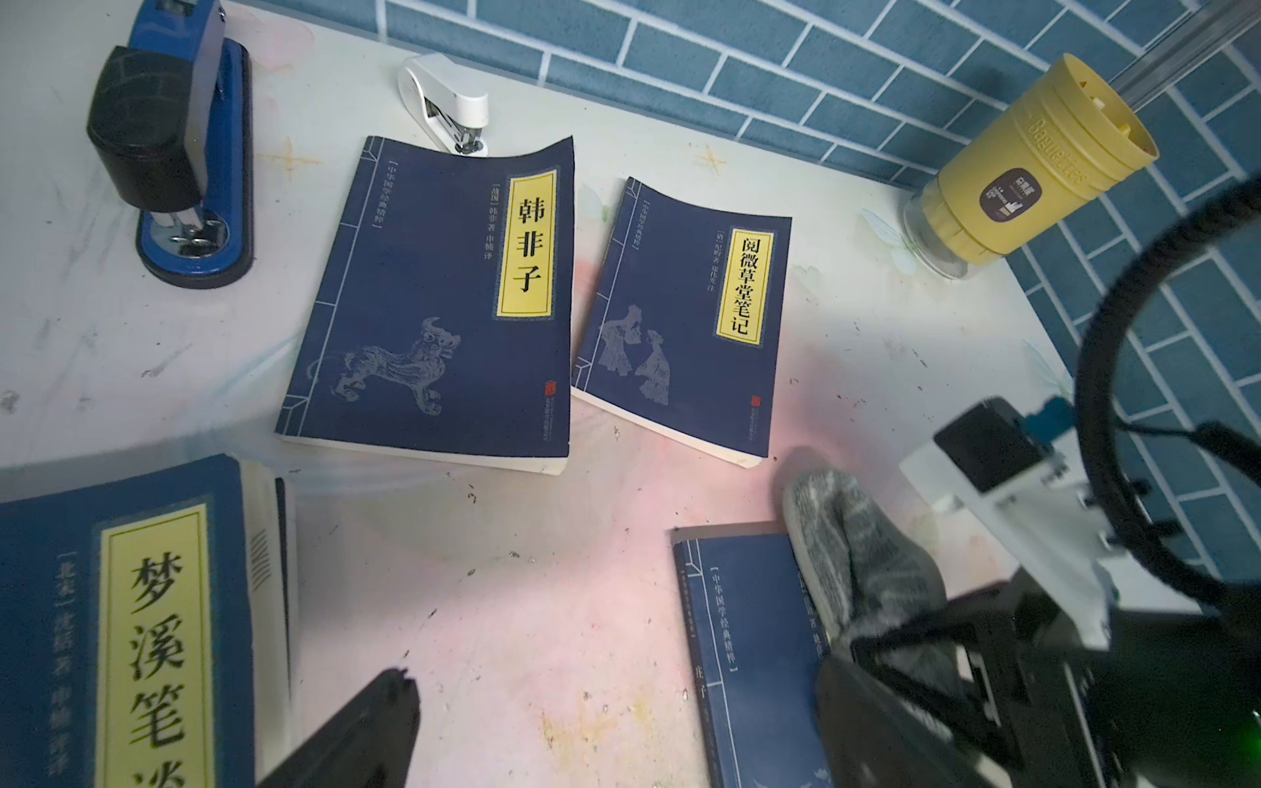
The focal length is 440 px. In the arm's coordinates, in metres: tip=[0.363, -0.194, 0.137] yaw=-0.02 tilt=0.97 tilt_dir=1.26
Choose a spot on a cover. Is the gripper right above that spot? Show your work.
Cover: at (755, 630)
Going straight down, the gripper lands at: (510, 658)
Gap right in the image ≈ 0.129 m
Gap up in the image ≈ 0.012 m
Image right, in the arm's axes = (cos(yaw), sin(yaw)) = (cos(-0.02), sin(-0.02)) = (1.000, -0.020)
Image up, in the arm's axes = (-sin(yaw), cos(yaw)) = (0.020, 1.000)
Move = gap right × image right + gap up × image up = 0.129 × (1.000, -0.020) + 0.012 × (0.020, 1.000) = (0.129, 0.009) m
New position = tip + move = (0.363, -0.194) + (0.129, 0.009) = (0.492, -0.185) m
Distance to move = √(0.129² + 0.009²) = 0.129 m
Lined up (within 0.02 m)? 0.129 ≥ 0.02, so no
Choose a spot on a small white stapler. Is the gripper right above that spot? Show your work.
Small white stapler: at (444, 100)
Going straight down, the gripper lands at: (510, 658)
Gap right in the image ≈ -0.075 m
Gap up in the image ≈ 0.280 m
Image right, in the arm's axes = (cos(yaw), sin(yaw)) = (cos(-0.02), sin(-0.02)) = (1.000, -0.020)
Image up, in the arm's axes = (-sin(yaw), cos(yaw)) = (0.020, 1.000)
Move = gap right × image right + gap up × image up = -0.075 × (1.000, -0.020) + 0.280 × (0.020, 1.000) = (-0.069, 0.282) m
New position = tip + move = (0.363, -0.194) + (-0.069, 0.282) = (0.294, 0.088) m
Distance to move = √((-0.069)² + 0.282²) = 0.290 m
Lined up (within 0.02 m)? 0.290 ≥ 0.02, so no
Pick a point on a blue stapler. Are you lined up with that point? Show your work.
Blue stapler: at (168, 116)
Going straight down, the gripper lands at: (510, 658)
Gap right in the image ≈ -0.161 m
Gap up in the image ≈ 0.179 m
Image right, in the arm's axes = (cos(yaw), sin(yaw)) = (cos(-0.02), sin(-0.02)) = (1.000, -0.020)
Image up, in the arm's axes = (-sin(yaw), cos(yaw)) = (0.020, 1.000)
Move = gap right × image right + gap up × image up = -0.161 × (1.000, -0.020) + 0.179 × (0.020, 1.000) = (-0.157, 0.182) m
New position = tip + move = (0.363, -0.194) + (-0.157, 0.182) = (0.206, -0.012) m
Distance to move = √((-0.157)² + 0.182²) = 0.240 m
Lined up (within 0.02 m)? 0.240 ≥ 0.02, so no
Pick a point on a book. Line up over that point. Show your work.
Book: at (431, 373)
Going straight down, the gripper lands at: (510, 658)
Gap right in the image ≈ -0.054 m
Gap up in the image ≈ 0.120 m
Image right, in the arm's axes = (cos(yaw), sin(yaw)) = (cos(-0.02), sin(-0.02)) = (1.000, -0.020)
Image up, in the arm's axes = (-sin(yaw), cos(yaw)) = (0.020, 1.000)
Move = gap right × image right + gap up × image up = -0.054 × (1.000, -0.020) + 0.120 × (0.020, 1.000) = (-0.052, 0.121) m
New position = tip + move = (0.363, -0.194) + (-0.052, 0.121) = (0.311, -0.073) m
Distance to move = √((-0.052)² + 0.121²) = 0.132 m
Already lined up (within 0.02 m)? 0.132 ≥ 0.02, so no
